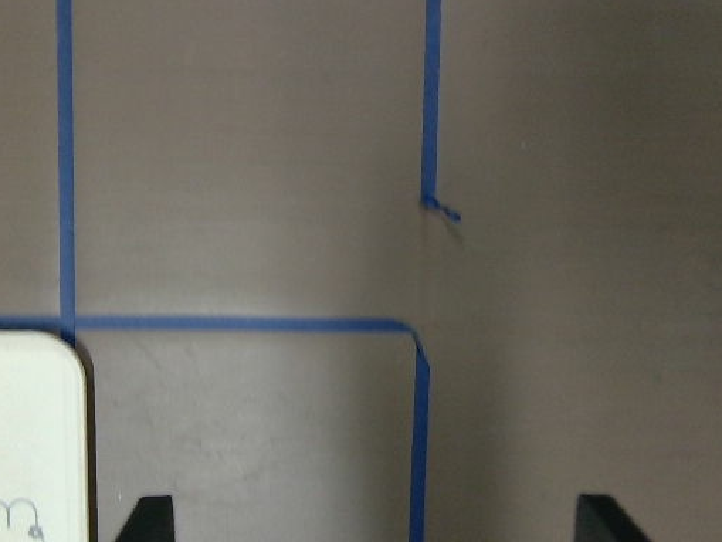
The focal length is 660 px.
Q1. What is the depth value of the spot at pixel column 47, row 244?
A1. about 43.8 cm

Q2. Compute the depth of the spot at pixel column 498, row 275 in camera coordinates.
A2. about 45.4 cm

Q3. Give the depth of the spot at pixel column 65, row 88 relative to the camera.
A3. about 42.6 cm

